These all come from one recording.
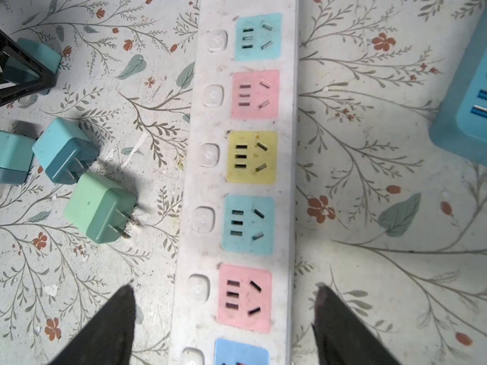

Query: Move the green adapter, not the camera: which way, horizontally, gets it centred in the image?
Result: Right
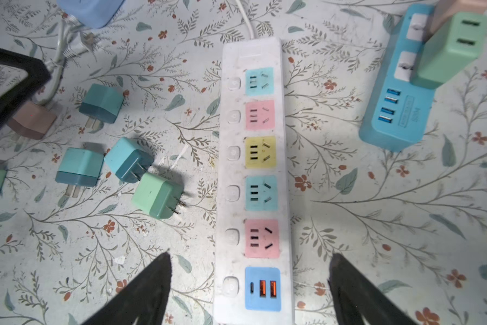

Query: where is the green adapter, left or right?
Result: Right
